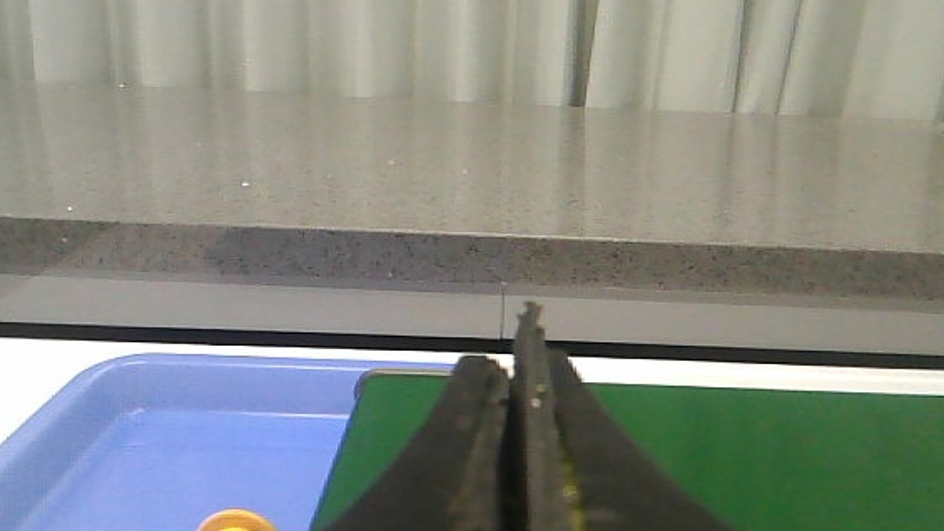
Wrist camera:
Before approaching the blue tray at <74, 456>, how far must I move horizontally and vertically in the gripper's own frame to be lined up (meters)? Move the gripper 0.240 meters to the left and 0.216 meters down.
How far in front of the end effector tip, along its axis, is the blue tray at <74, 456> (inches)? Approximately 11.7 inches.
